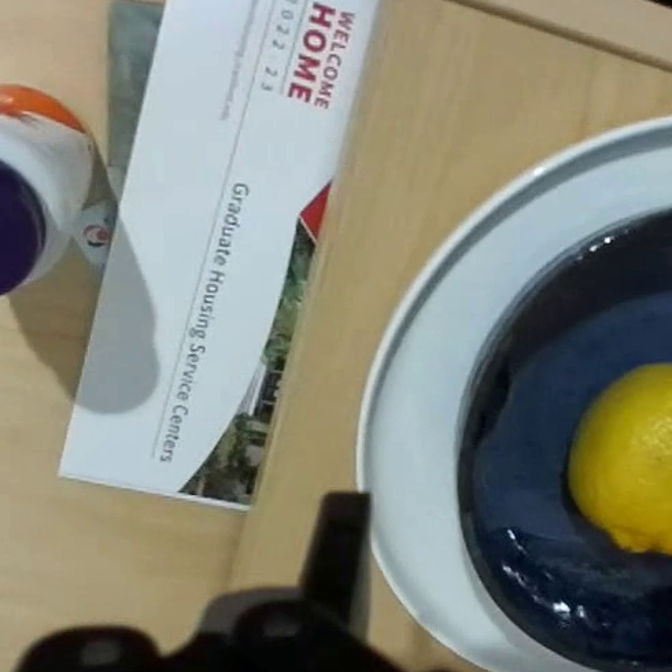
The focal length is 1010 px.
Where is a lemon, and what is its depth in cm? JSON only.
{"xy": [668, 435], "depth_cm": 35.7}
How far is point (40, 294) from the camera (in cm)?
38.9
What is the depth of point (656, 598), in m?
0.42
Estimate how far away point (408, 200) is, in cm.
36.6
